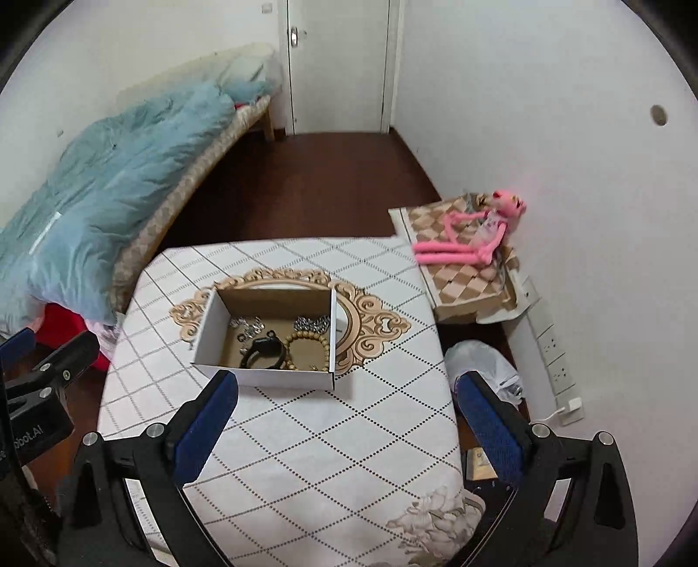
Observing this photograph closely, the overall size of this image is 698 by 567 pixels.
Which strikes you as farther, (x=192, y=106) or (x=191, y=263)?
(x=192, y=106)

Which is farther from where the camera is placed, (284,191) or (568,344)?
(284,191)

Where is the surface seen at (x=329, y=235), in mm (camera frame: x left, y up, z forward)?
(82, 274, 1192)

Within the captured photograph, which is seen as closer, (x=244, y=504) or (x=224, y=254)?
(x=244, y=504)

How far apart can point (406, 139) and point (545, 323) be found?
5.570 ft

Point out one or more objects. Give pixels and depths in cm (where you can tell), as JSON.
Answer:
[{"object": "box", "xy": [265, 378], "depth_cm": 30.7}, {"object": "bead bracelet", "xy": [307, 351]}]

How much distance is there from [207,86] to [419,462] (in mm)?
1931

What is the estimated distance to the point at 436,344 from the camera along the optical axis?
1.267ft

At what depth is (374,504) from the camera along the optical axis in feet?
0.820

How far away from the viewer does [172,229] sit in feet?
4.004

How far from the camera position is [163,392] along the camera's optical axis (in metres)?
0.321

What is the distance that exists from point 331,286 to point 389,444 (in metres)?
0.263

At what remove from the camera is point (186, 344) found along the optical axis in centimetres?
37.3

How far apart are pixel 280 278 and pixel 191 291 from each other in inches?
6.82

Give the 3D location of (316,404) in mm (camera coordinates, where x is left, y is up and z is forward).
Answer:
(40, -141, 330)

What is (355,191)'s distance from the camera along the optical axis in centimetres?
142.5

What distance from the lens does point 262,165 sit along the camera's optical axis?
164.3 centimetres

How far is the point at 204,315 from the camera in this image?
32.4 cm
